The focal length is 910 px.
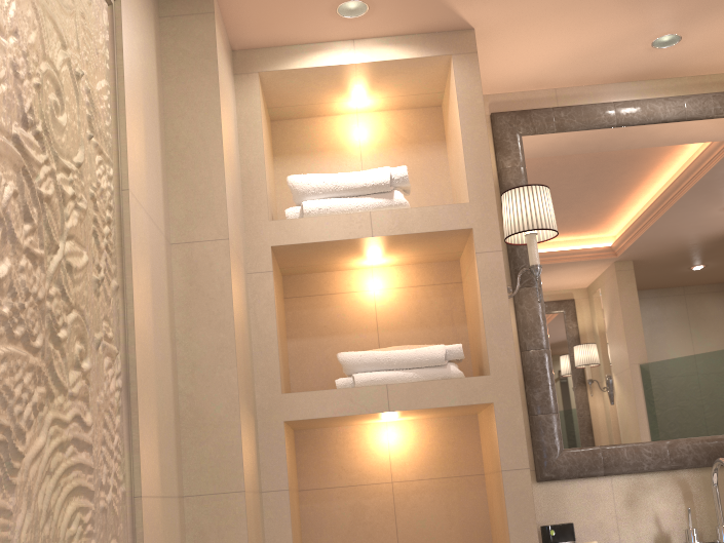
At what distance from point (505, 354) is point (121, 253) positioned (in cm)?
122

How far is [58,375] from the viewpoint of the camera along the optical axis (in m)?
1.43

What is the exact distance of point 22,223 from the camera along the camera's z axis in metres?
1.35

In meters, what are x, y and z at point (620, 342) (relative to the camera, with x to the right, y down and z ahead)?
(0.89, 0.24, 3.13)

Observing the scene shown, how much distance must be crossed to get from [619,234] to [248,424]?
1.57 m

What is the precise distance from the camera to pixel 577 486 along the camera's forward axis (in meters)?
3.03

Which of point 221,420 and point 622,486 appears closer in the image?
point 221,420

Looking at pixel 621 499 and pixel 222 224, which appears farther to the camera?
pixel 621 499

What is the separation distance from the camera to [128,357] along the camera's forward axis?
6.04 ft

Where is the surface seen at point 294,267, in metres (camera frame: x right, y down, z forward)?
(-0.22, -0.01, 2.99)

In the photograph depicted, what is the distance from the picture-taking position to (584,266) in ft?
10.5

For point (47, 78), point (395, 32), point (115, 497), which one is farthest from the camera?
point (395, 32)

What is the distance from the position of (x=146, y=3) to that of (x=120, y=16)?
323 millimetres

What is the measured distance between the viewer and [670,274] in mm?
3186

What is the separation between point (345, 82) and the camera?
299cm

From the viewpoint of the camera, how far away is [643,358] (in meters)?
3.11

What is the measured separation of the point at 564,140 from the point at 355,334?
3.43 feet

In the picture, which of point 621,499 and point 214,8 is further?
point 621,499

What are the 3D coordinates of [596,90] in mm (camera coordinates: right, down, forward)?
(853, -658, 3375)

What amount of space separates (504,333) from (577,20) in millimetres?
1028

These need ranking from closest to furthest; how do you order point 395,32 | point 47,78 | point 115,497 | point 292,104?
point 47,78
point 115,497
point 395,32
point 292,104

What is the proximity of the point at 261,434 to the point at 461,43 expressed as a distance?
1351 millimetres

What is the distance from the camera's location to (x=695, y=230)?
3.23m
